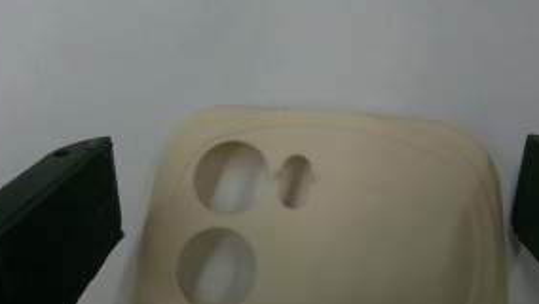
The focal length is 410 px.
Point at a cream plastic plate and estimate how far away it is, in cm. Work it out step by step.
Position in the image: (323, 244)
Opposite edges: (145, 227), (501, 227)
Size in the image = 501 - 145 = 356 px
Actual size ≈ 7.6 cm
Depth = focal length * actual size / size in the image = 410 * 7.6 / 356 = 8.8 cm
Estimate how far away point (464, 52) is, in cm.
11.1
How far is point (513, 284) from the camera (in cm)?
9.1
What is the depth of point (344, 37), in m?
0.117
